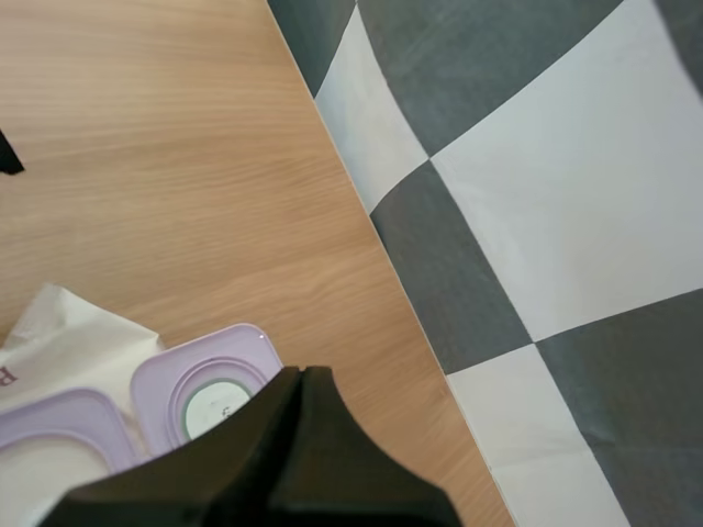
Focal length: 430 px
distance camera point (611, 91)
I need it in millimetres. 224 mm
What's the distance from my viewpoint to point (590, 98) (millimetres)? 233 mm
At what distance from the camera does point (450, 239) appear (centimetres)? 32.9 cm
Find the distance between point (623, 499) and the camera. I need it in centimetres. 26.8 cm
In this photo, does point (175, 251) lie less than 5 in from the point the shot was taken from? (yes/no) No
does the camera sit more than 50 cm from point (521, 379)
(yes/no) No
